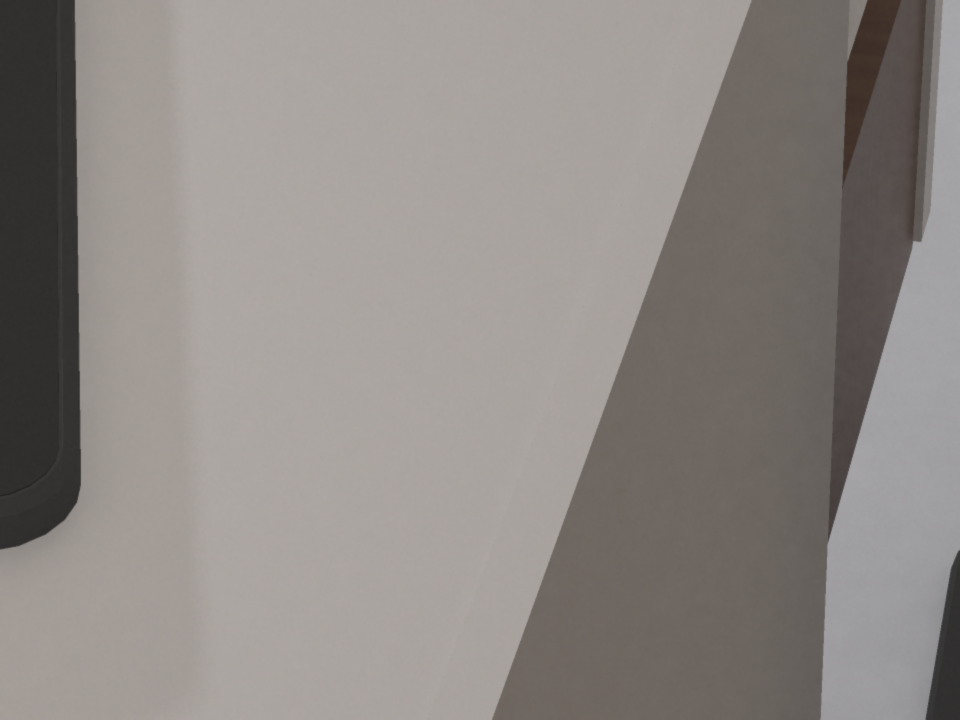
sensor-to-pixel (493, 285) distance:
49.8 centimetres
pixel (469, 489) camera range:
46.9 centimetres
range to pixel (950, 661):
115.1 centimetres
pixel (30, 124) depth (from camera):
51.3 centimetres
